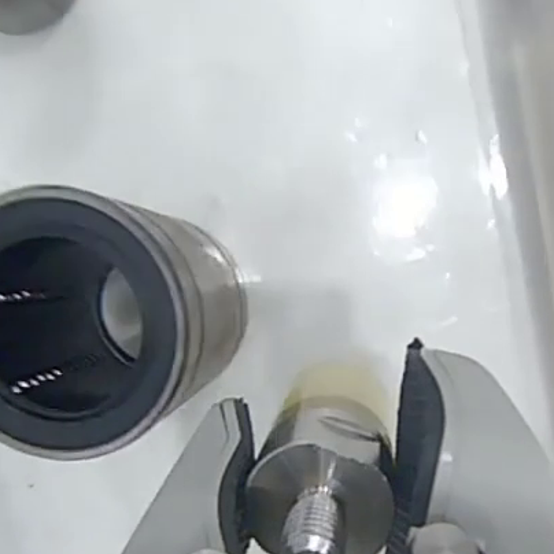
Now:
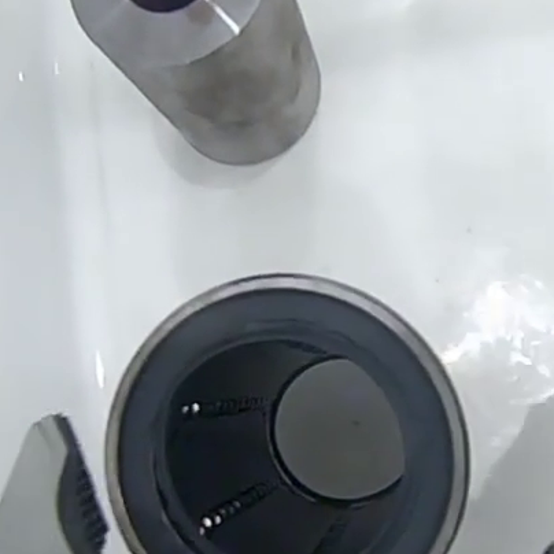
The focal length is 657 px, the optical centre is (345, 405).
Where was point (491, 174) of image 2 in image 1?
[243, 21]
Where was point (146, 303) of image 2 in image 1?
out of view
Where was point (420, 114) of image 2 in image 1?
out of view
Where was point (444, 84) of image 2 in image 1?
out of view
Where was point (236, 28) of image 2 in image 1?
out of view
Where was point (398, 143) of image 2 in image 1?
out of view
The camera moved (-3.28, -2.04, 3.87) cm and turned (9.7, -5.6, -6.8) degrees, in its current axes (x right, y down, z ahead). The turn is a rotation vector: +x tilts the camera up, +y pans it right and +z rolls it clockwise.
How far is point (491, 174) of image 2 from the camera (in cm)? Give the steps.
Same point in image 1: (243, 21)
Lens distortion: too large to triangulate
Estimated depth ≈ 15.1 cm
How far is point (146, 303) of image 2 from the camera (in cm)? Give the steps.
Same point in image 1: out of view, so can't triangulate
Estimated depth ≈ 16.3 cm
